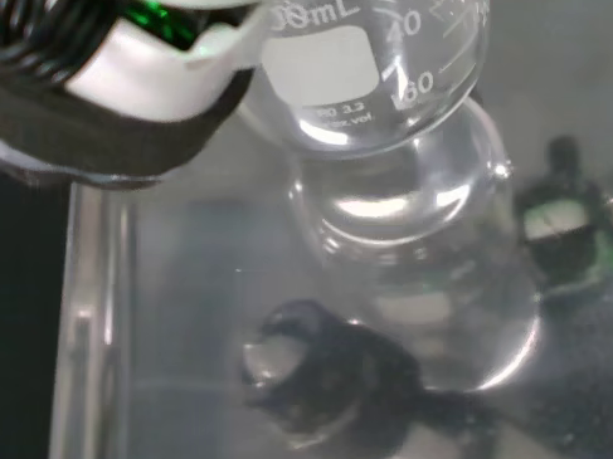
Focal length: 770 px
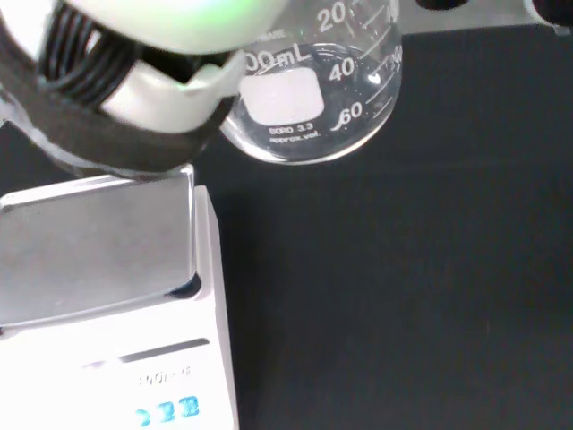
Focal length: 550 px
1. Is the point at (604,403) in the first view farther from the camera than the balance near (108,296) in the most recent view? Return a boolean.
False
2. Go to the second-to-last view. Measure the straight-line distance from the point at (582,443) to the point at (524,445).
About 1.3 cm
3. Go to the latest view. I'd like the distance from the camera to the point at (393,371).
About 40.3 cm
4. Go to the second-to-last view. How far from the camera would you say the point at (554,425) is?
About 18.5 cm
